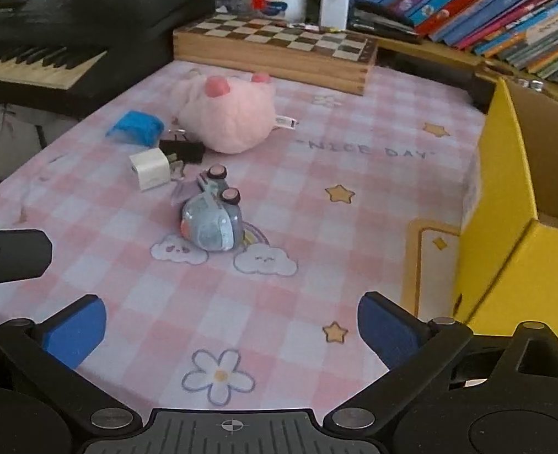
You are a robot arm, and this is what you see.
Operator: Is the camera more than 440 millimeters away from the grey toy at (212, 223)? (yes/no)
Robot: no
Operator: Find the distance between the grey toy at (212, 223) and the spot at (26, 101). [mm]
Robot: 425
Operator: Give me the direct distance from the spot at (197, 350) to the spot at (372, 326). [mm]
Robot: 143
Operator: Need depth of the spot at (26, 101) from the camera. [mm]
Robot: 491
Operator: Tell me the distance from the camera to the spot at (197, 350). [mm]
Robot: 236
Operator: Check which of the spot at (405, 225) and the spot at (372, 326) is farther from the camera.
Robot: spot at (405, 225)
